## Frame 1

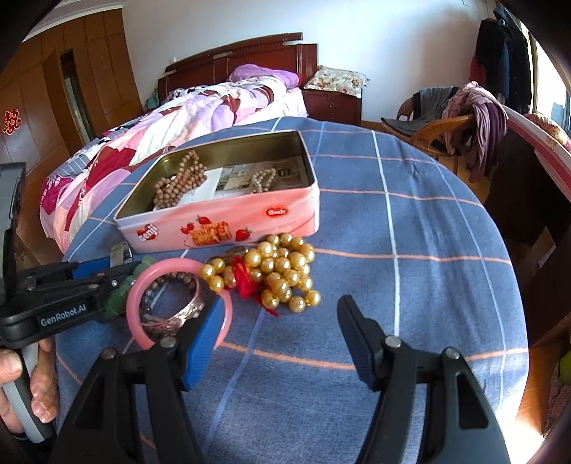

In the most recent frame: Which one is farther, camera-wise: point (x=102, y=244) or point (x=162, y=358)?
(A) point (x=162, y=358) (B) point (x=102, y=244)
(B)
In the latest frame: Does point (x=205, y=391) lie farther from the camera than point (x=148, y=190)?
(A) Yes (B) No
(B)
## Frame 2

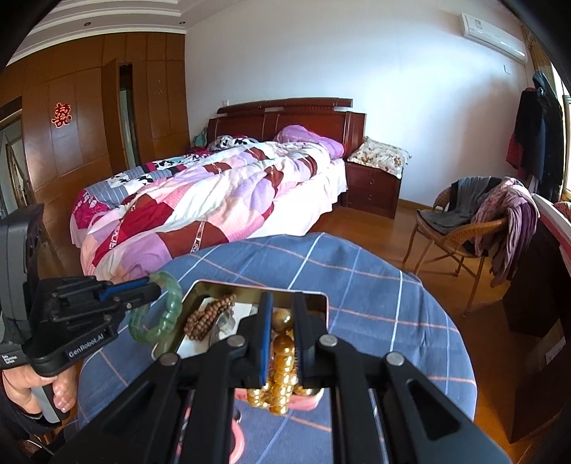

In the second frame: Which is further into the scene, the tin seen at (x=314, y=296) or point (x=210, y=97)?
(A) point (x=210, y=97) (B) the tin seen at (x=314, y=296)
(A)
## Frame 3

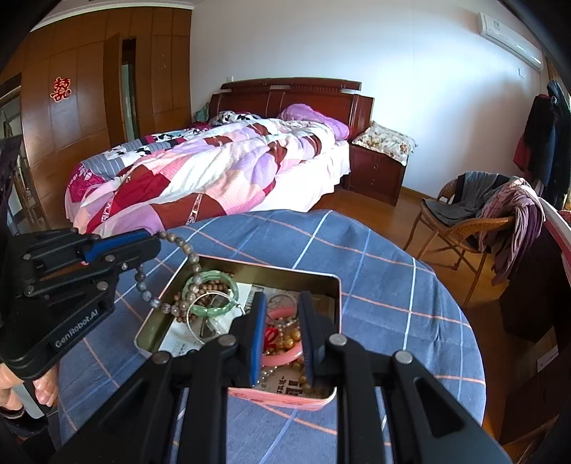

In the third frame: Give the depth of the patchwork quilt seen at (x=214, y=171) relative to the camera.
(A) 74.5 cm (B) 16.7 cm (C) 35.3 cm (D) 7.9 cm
(A)
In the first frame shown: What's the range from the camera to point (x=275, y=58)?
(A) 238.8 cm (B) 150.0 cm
(B)
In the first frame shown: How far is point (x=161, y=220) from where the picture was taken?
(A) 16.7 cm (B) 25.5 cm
(A)
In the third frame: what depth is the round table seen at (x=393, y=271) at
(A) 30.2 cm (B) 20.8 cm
(A)
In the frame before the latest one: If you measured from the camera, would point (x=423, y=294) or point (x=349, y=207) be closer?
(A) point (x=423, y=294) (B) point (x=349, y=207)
(A)
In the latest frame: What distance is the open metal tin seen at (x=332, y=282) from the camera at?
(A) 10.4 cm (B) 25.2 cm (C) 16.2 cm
(B)
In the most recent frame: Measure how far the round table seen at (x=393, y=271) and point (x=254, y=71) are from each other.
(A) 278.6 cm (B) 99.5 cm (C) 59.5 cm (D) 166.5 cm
(A)
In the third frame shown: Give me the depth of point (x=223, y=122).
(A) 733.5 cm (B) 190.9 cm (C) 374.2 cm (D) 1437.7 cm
(B)
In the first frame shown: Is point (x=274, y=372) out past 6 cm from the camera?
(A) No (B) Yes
(B)
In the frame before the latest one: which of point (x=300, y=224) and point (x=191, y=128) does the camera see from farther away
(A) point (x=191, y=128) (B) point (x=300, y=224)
(A)
